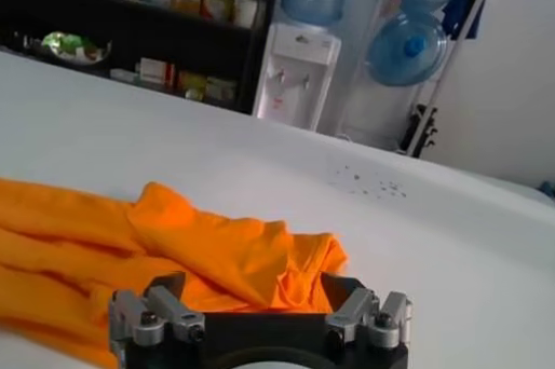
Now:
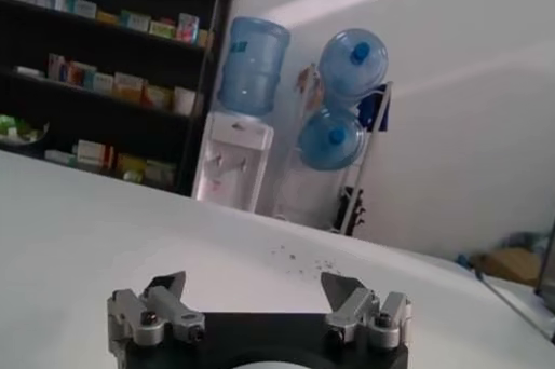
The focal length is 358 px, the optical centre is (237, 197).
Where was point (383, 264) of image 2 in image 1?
[451, 188]
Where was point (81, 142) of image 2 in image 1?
[144, 61]
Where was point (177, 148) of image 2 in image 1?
[238, 64]
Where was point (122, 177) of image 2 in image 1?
[184, 95]
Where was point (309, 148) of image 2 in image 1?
[380, 61]
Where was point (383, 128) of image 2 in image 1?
[472, 36]
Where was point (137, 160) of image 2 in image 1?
[198, 77]
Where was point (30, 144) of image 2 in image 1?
[96, 63]
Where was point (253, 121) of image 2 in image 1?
[319, 32]
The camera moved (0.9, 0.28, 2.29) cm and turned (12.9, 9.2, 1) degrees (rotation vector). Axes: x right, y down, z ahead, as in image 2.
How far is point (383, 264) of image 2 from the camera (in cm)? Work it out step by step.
Same point in image 1: (451, 188)
Lens distortion: small
With the camera's turn undone = (451, 188) rotated by (-12.9, -9.2, -1) degrees = (383, 264)
Disparity in x = 383 − 383 = 0 px, too small to triangulate
Depth ≈ 58.5 cm
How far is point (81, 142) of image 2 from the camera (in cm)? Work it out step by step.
Same point in image 1: (144, 61)
Lens distortion: small
With the camera's turn undone = (144, 61) rotated by (-12.9, -9.2, -1) degrees = (85, 145)
Disparity in x = 85 − 81 = 4 px, too small to triangulate
Depth ≈ 183.9 cm
